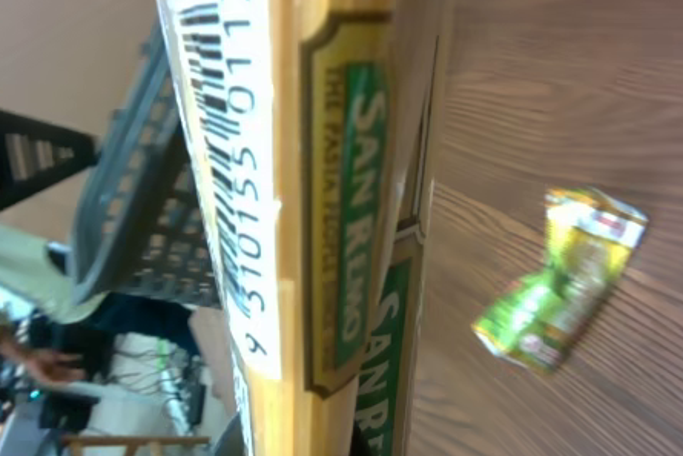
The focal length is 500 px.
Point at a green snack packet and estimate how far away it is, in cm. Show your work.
Location: (528, 329)
Edge pixels: (511, 361), (605, 197)
Apparent span = sqrt((605 - 511)**2 + (361 - 197)**2) = 189 px
Actual span ~ 13.2 cm
Distance from the camera = focal length * actual span / apparent span = 500 * 13.2 / 189 = 34.9 cm
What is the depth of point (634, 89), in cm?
39.1
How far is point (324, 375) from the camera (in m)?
0.07
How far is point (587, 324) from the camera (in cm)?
35.7
